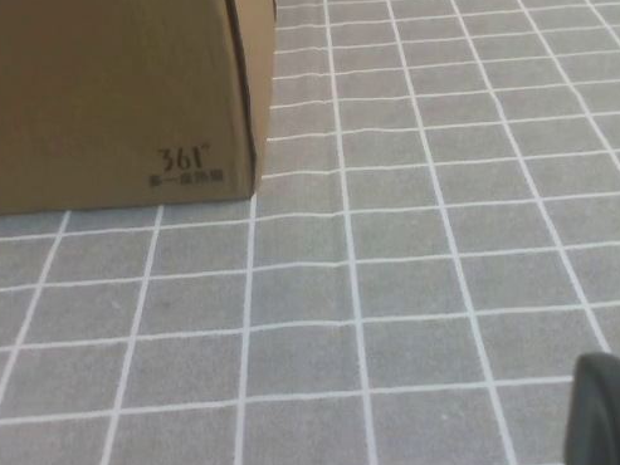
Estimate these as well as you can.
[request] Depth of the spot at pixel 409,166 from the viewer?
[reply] About 40.9 cm
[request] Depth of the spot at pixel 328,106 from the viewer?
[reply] About 46.9 cm
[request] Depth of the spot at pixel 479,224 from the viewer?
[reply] About 36.5 cm
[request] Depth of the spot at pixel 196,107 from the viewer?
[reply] About 35.8 cm
